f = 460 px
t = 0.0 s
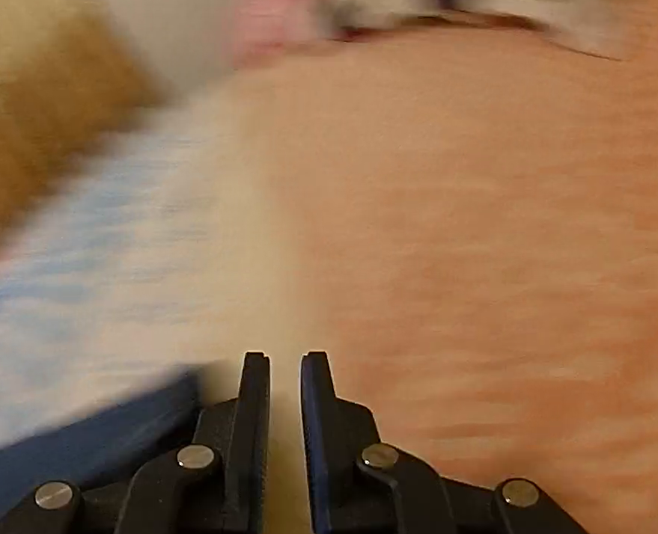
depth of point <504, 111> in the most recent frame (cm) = 26.1
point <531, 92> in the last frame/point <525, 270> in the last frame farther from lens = point <531, 92> in the last frame
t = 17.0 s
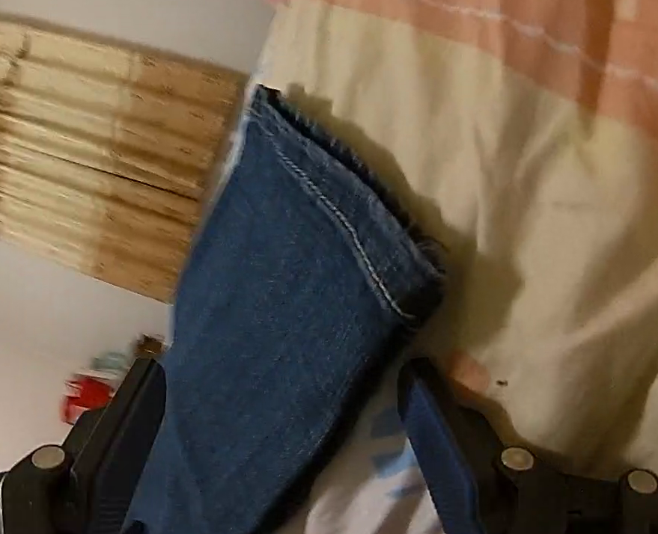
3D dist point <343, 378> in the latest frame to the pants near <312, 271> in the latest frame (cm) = 3.6
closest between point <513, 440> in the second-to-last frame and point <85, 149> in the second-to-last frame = point <513, 440> in the second-to-last frame
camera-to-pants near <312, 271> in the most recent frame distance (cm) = 13.8
